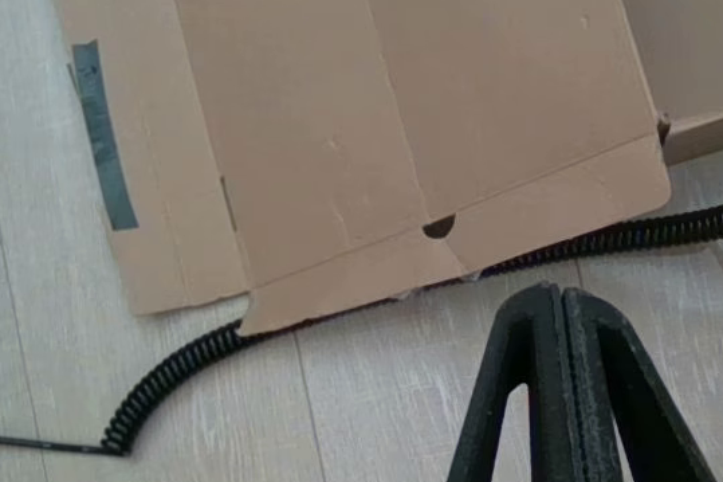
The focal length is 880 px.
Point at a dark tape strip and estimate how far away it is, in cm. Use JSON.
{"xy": [86, 57], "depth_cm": 67.0}
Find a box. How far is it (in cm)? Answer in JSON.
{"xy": [413, 50], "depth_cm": 58.4}
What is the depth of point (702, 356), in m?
0.625
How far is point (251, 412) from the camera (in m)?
0.657
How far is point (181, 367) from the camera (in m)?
0.651
